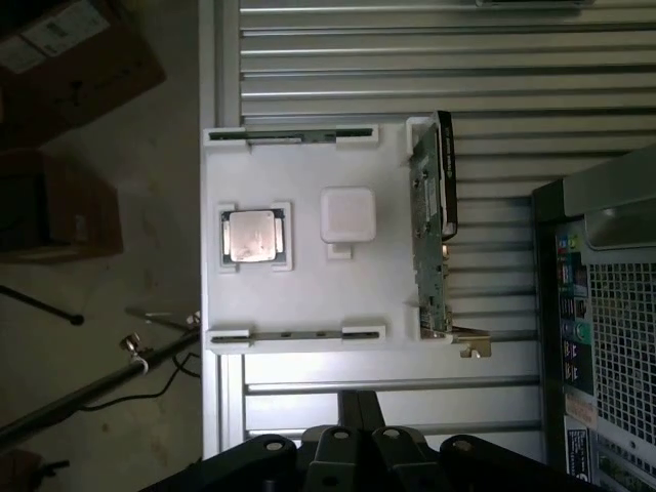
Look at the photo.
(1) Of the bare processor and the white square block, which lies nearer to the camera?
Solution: the white square block
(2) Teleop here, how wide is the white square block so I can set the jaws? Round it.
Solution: ~3 cm
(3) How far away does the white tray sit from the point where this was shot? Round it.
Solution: ~35 cm
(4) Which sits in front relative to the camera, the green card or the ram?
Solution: the green card
